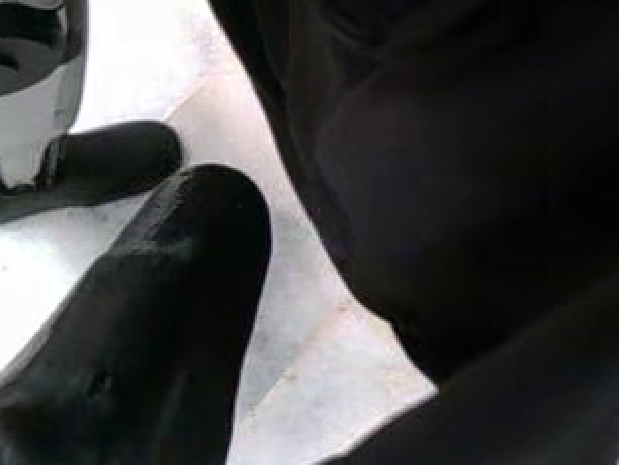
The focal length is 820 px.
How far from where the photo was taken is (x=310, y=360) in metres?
0.746

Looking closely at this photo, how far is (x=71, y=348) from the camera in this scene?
0.068 m

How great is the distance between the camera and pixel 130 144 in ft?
2.475

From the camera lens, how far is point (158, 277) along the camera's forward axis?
0.250 feet

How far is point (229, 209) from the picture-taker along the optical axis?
0.309ft

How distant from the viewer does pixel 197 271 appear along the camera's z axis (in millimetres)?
80

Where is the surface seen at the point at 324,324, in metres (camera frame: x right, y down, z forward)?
(0.017, 0.082, 0.754)

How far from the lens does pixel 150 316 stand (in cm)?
7.3

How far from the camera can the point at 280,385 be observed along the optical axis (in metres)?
0.739

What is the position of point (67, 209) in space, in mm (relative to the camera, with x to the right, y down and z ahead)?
(-215, -23, 768)

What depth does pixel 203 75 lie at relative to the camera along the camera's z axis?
806 millimetres

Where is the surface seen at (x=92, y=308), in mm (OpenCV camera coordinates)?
(-18, 6, 72)
